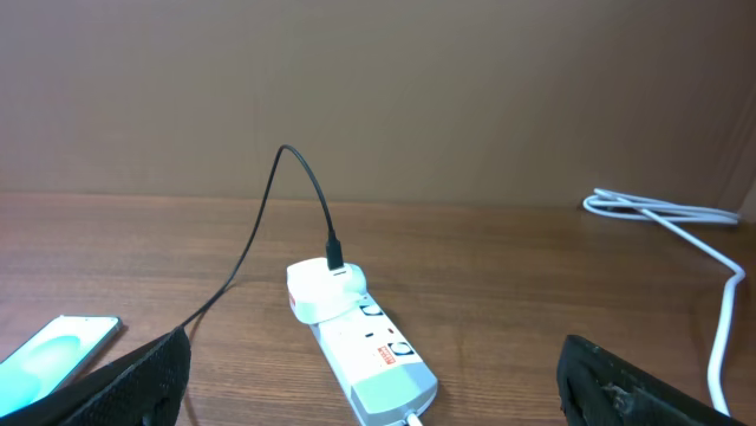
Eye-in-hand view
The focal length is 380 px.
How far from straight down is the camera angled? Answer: 65 degrees
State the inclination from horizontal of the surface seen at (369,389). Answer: 2 degrees
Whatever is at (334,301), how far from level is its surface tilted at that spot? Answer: 73 degrees
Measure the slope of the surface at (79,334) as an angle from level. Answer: 2 degrees
